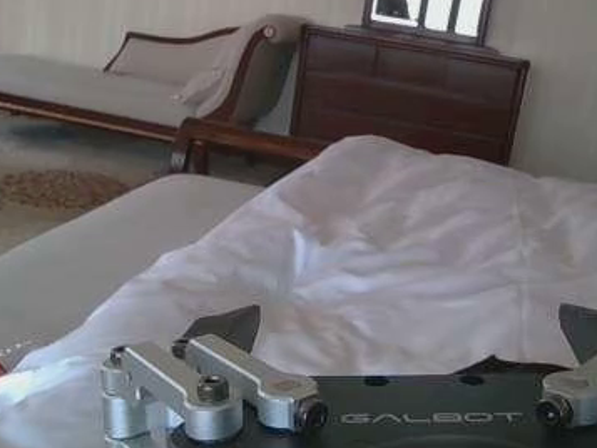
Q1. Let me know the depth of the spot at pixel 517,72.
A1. 3.04 metres

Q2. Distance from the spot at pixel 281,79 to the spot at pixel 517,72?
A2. 1.25 metres

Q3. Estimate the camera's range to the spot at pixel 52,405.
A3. 0.52 metres

